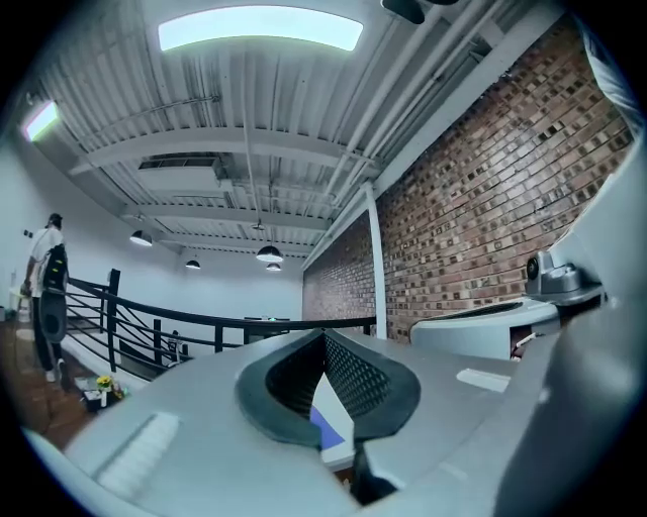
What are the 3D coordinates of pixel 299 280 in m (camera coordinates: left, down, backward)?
(0.875, 0.921, -5.589)

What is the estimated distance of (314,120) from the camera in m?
1.377

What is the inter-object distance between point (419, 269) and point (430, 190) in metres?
0.664

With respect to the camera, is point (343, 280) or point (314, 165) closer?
point (314, 165)

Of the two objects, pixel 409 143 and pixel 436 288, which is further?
pixel 409 143

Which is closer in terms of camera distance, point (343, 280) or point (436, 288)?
point (436, 288)

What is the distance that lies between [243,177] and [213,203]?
1323 mm

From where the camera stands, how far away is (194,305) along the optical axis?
4.350 metres

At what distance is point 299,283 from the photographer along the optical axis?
557.0 centimetres

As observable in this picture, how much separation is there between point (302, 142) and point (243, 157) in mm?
937

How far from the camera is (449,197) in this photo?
884 mm

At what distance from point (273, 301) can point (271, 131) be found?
16.145 ft

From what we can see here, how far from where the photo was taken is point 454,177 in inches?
32.55

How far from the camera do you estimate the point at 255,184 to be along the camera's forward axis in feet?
6.521

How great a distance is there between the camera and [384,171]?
1661mm

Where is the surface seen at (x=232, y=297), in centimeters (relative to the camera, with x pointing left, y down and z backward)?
(316.9, 146.0, -475.2)

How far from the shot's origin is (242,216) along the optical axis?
3007 millimetres

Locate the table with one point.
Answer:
(331, 407)

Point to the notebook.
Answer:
[326,434]
